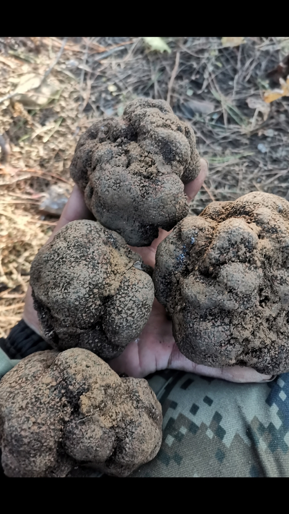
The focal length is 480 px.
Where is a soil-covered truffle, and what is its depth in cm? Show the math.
Position in the image: (137, 170)
Edge pixels: (127, 242), (149, 98)
Size in the image = √((149 − 127)² + (242 − 98)²) = 146 px
Actual size ≈ 9.4 cm
Depth = focal length × actual size / size in the image = 480 × 9.4 / 146 = 30.9 cm
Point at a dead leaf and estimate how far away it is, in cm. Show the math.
Position in the image: (35, 91)
Edge pixels: (14, 91), (58, 92)
Size in the image = √((58 − 14)² + (92 − 91)²) = 44 px
Actual size ≈ 4.3 cm
Depth = focal length × actual size / size in the image = 480 × 4.3 / 44 = 46.9 cm
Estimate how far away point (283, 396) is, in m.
0.329
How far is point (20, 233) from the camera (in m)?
0.428
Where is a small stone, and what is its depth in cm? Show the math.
Position in the image: (55, 200)
Edge pixels: (46, 212), (64, 187)
Size in the image = √((64 − 46)² + (212 − 187)²) = 31 px
Actual size ≈ 2.8 cm
Depth = focal length × actual size / size in the image = 480 × 2.8 / 31 = 43.4 cm
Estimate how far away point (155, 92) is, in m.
0.482
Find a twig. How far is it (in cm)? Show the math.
Position in the image: (173, 77)
Edge pixels: (167, 103), (178, 51)
Size in the image = √((178 − 167)² + (103 − 51)²) = 53 px
Actual size ≈ 5.3 cm
Depth = focal length × actual size / size in the image = 480 × 5.3 / 53 = 48.0 cm
